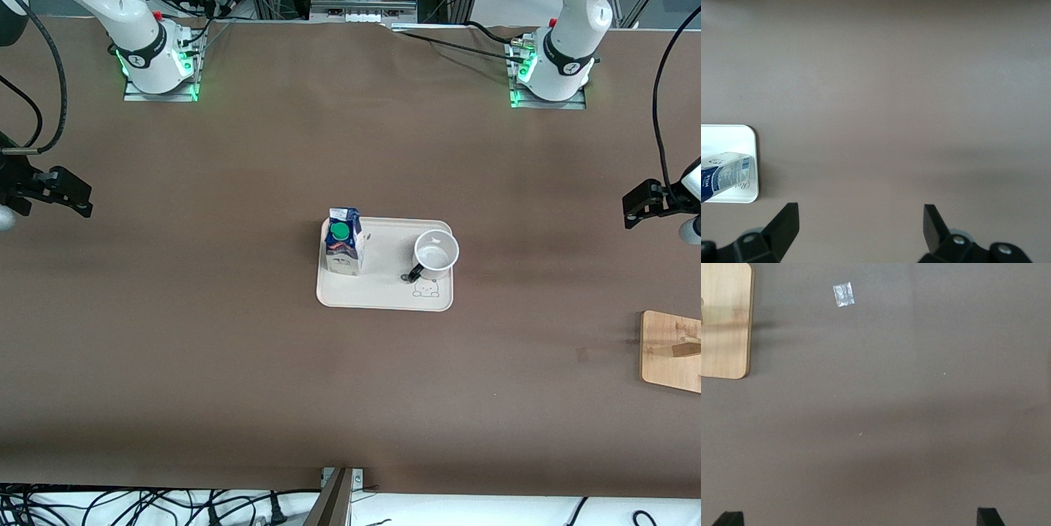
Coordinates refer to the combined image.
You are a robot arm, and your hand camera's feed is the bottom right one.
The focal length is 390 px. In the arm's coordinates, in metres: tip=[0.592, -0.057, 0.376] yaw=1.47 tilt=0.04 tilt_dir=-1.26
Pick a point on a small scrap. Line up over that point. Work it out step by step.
Small scrap: at (843, 295)
Going straight down, the gripper lands at: (890, 386)
Gap right in the picture ≈ -0.062 m
Gap up in the picture ≈ 0.125 m
Picture right, in the arm's axes = (cos(yaw), sin(yaw)) = (cos(1.47), sin(1.47)) = (0.101, 0.995)
Picture up, in the arm's axes = (-sin(yaw), cos(yaw)) = (-0.995, 0.101)
Move = gap right * picture right + gap up * picture up = -0.062 * (0.101, 0.995) + 0.125 * (-0.995, 0.101) = (-0.131, -0.049) m
Target = tip + move = (0.592, -0.057) + (-0.131, -0.049) = (0.461, -0.106) m
Length of the move = sqrt((-0.131)^2 + (-0.049)^2) = 0.140 m
Lined up to begin with (within 0.02 m)? 0.140 >= 0.02, so no
